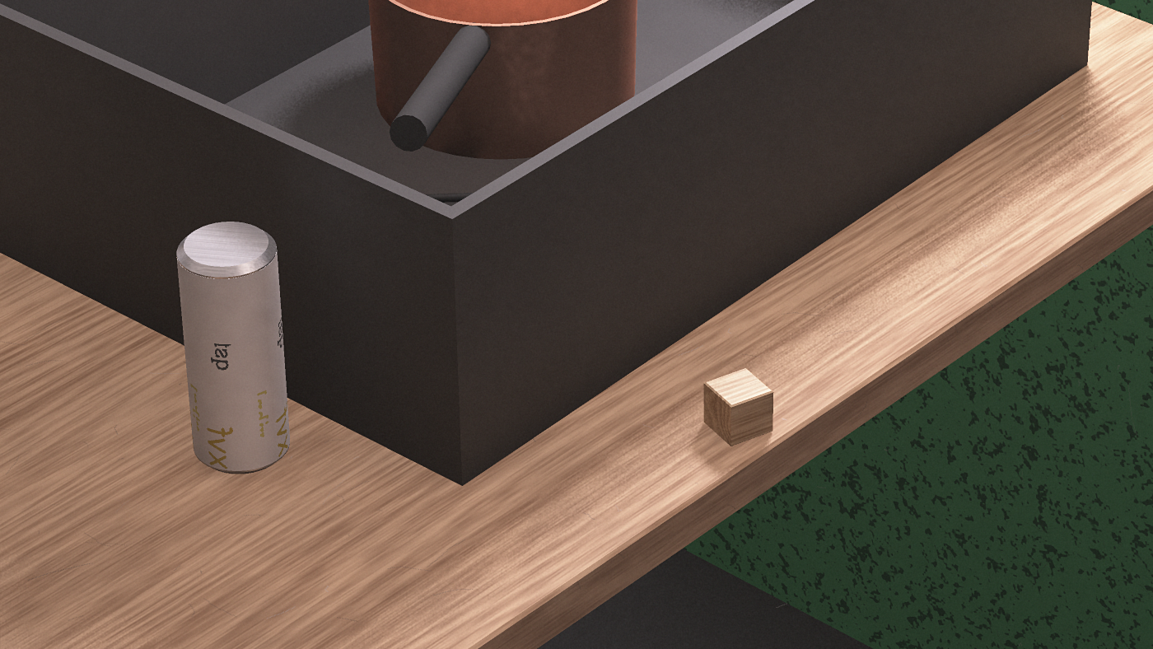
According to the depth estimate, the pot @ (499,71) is 224 cm from the camera.
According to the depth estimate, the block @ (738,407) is 201 cm from the camera.
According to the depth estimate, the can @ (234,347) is 195 cm from the camera.
